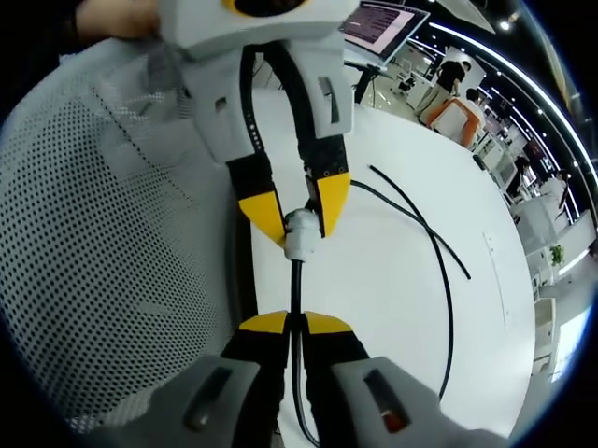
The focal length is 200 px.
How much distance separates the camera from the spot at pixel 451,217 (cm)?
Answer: Approx. 33.7 cm
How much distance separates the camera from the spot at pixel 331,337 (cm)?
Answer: Approx. 7.9 cm
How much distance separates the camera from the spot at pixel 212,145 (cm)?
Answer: Approx. 8.5 cm
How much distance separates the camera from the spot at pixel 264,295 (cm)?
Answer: Approx. 19.0 cm
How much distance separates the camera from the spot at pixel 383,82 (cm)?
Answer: Approx. 374.1 cm
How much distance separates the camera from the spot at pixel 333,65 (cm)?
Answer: Approx. 7.1 cm
